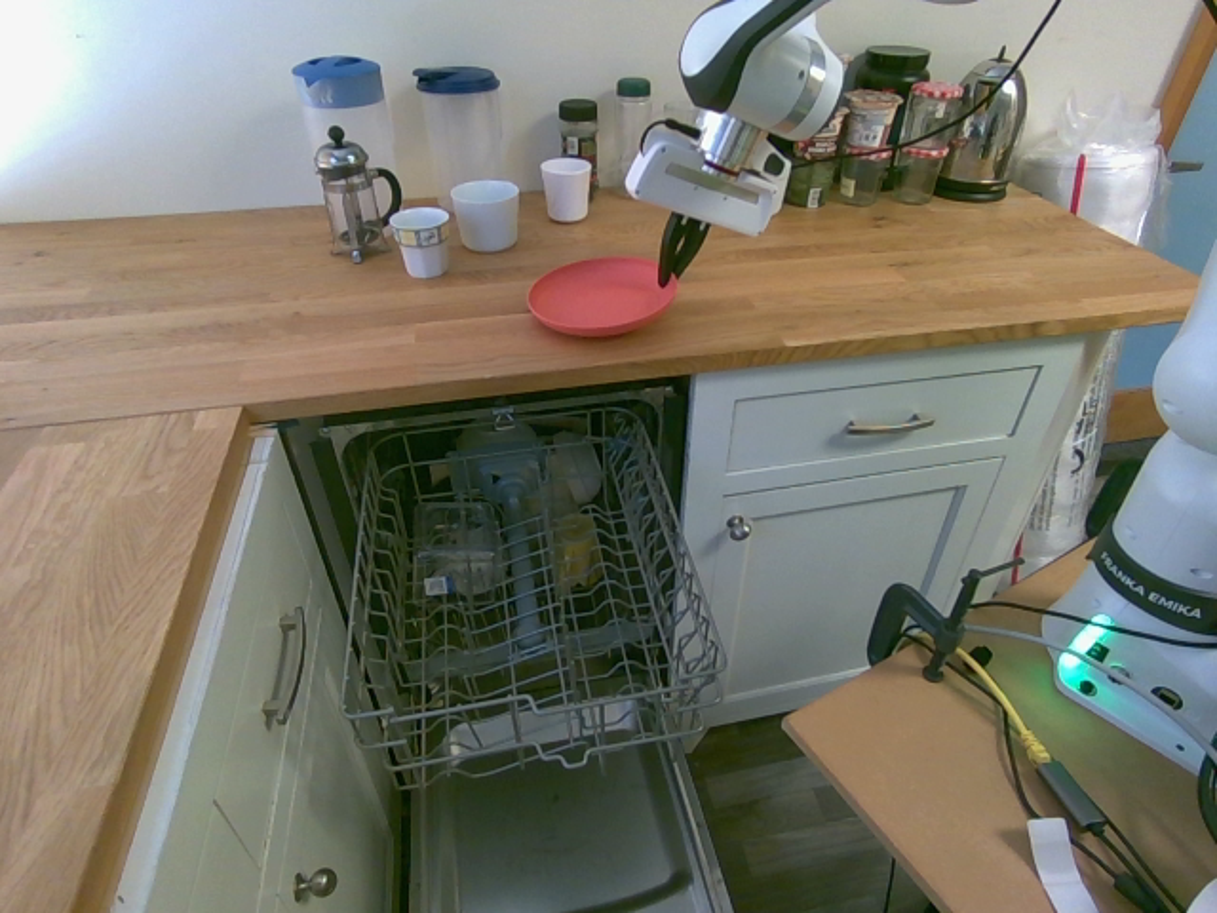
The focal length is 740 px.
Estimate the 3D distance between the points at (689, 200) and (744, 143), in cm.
9.1
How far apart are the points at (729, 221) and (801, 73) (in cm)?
22.4
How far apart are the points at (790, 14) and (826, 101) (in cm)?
12.6
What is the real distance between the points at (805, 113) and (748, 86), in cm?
7.5
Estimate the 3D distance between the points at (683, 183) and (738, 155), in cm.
7.2
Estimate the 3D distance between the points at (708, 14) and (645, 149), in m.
0.172
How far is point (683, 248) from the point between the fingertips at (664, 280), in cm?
5.1
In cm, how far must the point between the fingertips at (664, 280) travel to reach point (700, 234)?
7.6
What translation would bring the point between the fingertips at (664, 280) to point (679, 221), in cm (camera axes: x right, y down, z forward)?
1.5, -6.0, -5.8
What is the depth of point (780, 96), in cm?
74.9
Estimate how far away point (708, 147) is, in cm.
87.0
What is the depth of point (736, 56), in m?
0.705
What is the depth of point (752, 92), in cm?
74.1
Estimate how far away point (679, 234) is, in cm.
94.5
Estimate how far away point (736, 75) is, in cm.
72.2
